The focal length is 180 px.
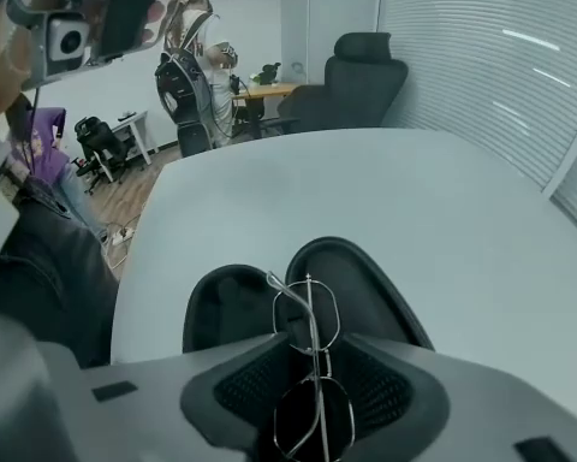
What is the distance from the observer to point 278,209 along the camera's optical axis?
234mm

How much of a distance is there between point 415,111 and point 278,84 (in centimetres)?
126.6

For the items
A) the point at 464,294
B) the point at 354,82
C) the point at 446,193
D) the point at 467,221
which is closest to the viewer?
the point at 464,294

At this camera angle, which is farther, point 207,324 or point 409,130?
point 409,130

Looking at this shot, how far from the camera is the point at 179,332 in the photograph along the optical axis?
13.8cm

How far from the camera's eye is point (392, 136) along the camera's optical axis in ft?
1.371

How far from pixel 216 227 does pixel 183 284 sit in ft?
0.256

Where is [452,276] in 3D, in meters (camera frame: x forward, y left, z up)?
(0.139, -0.169, -0.046)

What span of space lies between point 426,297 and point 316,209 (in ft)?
0.520

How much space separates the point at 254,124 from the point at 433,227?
197.3 centimetres

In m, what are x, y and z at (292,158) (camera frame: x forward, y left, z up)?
(0.335, -0.005, 0.138)

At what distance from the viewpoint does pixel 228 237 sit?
209 millimetres

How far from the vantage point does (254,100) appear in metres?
1.535

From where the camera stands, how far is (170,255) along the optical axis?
19.9 centimetres

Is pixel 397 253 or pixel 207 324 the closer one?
pixel 207 324

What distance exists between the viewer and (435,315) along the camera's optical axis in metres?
0.117

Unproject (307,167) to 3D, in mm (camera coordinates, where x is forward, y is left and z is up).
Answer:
(305, -30, 110)

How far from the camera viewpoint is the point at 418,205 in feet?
0.716

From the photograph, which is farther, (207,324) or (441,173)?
(441,173)

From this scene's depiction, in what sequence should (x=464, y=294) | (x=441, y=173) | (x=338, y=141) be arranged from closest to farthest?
(x=464, y=294) < (x=441, y=173) < (x=338, y=141)

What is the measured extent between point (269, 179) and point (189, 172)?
175 mm

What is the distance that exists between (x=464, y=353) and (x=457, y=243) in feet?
0.438

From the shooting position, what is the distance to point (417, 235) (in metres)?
0.182
